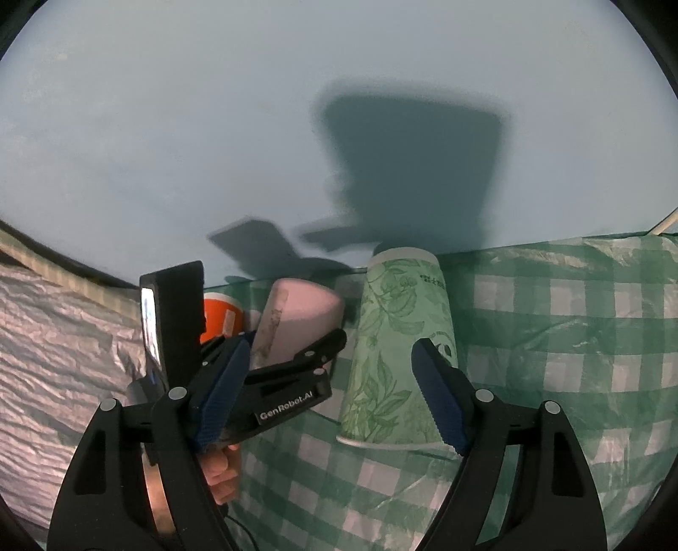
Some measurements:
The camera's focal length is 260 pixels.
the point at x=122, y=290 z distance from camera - 0.509 m
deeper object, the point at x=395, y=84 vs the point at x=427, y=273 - The point at x=427, y=273
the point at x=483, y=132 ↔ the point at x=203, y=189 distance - 0.176 m
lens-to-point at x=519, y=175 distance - 0.110 m
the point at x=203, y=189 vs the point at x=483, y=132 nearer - The point at x=483, y=132
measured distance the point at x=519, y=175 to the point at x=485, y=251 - 0.093 m
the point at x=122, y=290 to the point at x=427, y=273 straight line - 0.683 m
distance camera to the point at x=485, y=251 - 0.192 m
